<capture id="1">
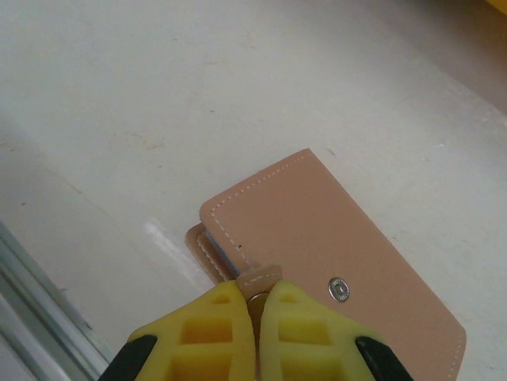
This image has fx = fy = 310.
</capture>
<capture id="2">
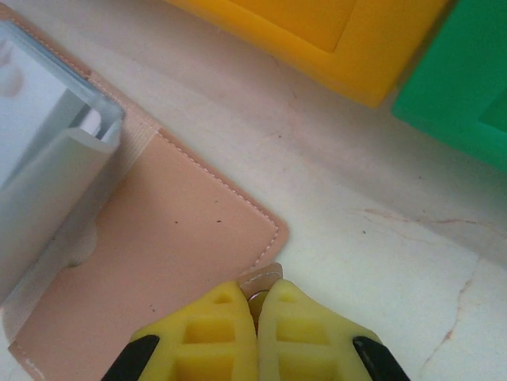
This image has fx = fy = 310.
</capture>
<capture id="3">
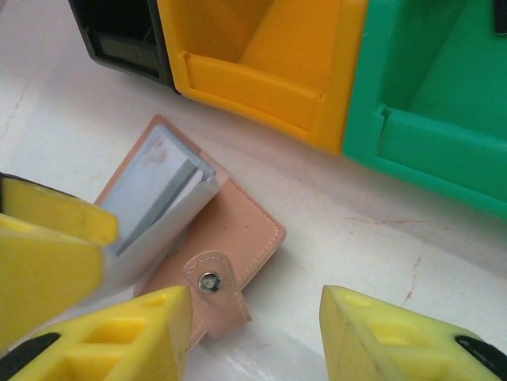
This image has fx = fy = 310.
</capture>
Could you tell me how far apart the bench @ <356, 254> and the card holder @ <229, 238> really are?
Estimated: 67 mm.

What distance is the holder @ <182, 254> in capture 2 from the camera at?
It's 113 mm away.

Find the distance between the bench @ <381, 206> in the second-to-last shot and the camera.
I'd estimate 98 mm.

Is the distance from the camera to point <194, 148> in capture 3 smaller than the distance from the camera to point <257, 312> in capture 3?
No

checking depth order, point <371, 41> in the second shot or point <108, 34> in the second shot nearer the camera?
Point <371, 41> in the second shot is in front.

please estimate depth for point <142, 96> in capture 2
Around 120 mm.

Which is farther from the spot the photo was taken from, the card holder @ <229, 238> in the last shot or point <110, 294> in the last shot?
The farther one is point <110, 294> in the last shot.

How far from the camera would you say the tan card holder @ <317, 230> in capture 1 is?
Roughly 119 mm.

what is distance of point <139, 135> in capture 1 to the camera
184 mm, roughly.

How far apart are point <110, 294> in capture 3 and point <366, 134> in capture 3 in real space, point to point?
It comes to 189 mm.

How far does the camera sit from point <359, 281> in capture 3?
Around 153 mm.

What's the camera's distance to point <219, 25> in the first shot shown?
Close to 177 mm.

